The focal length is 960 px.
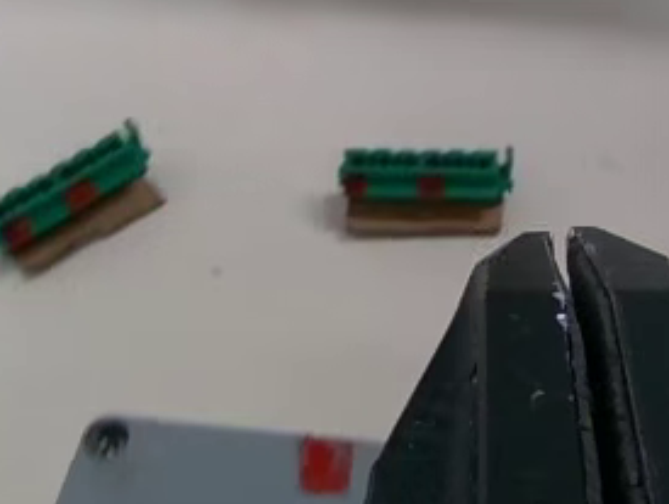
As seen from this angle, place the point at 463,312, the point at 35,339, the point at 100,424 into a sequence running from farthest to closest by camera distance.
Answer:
the point at 35,339 > the point at 100,424 > the point at 463,312

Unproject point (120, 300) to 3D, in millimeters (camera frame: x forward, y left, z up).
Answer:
(251, 53, -12)

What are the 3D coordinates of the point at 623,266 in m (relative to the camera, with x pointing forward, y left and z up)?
(0.079, -0.024, -0.001)

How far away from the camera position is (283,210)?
266 mm

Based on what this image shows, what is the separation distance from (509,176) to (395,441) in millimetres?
191

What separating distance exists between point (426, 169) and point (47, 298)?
0.330ft

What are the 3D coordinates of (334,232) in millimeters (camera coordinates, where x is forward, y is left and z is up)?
(260, 0, 5)

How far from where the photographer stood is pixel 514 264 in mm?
82

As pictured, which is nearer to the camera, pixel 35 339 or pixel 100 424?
pixel 100 424

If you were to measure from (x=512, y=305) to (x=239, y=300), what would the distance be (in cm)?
17.8

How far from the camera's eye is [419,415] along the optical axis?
0.229 ft

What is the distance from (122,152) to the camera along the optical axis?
263 millimetres

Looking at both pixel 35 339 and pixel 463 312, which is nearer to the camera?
pixel 463 312

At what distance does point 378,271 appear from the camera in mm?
251

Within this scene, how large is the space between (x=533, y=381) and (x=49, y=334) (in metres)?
0.20

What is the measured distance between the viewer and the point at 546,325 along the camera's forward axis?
0.238 ft

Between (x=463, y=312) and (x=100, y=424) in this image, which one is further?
(x=100, y=424)

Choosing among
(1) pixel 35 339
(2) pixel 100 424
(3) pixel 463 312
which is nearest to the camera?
(3) pixel 463 312

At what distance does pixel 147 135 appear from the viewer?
28.5 centimetres

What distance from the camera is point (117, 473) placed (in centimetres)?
16.4

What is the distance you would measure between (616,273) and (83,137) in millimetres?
232

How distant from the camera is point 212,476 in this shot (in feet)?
0.53
